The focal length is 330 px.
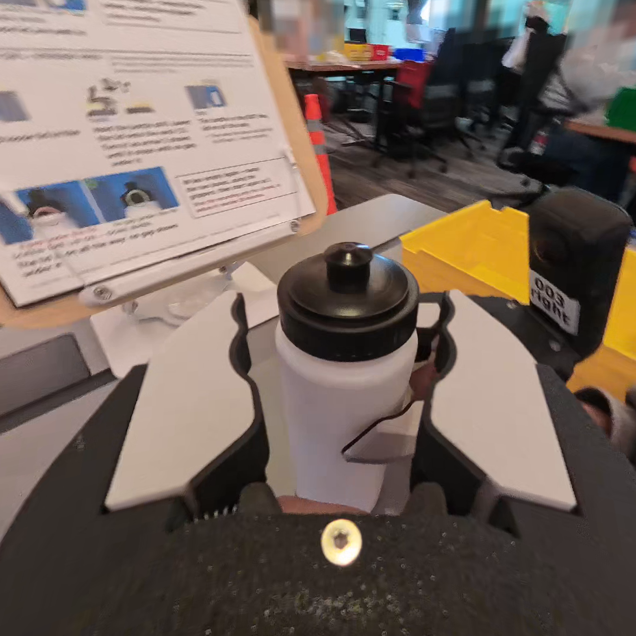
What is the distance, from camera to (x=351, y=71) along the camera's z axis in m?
2.534

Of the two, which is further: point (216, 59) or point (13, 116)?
point (216, 59)

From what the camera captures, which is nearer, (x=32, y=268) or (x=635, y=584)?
(x=635, y=584)

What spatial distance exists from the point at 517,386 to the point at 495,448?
0.021 metres

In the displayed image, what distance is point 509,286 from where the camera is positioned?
1.609 feet

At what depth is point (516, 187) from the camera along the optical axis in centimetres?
257.2

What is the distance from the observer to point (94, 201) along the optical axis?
285mm

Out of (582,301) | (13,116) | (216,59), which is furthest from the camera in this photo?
(216,59)

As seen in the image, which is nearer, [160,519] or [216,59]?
[160,519]

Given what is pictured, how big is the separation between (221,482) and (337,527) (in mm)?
28

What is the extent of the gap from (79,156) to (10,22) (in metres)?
0.092

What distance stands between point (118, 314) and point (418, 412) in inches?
17.10

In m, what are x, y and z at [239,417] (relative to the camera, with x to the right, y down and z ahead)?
(-0.017, 0.022, 0.075)

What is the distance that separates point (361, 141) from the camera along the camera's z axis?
358.5 centimetres

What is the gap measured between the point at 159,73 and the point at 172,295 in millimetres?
263

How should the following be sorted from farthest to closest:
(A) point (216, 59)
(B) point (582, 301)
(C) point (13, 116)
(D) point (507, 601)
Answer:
(A) point (216, 59) > (C) point (13, 116) > (B) point (582, 301) > (D) point (507, 601)

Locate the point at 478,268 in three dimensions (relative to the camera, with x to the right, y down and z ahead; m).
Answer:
(0.275, -0.083, 0.530)

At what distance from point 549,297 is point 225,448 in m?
0.200

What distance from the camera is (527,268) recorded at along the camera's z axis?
475mm

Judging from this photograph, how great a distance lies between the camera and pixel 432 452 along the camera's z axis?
0.228ft

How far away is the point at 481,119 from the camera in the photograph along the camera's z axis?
4.060 m

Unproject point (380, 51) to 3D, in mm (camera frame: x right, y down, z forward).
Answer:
(560, -2311, 2778)

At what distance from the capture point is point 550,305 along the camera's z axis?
0.189 metres
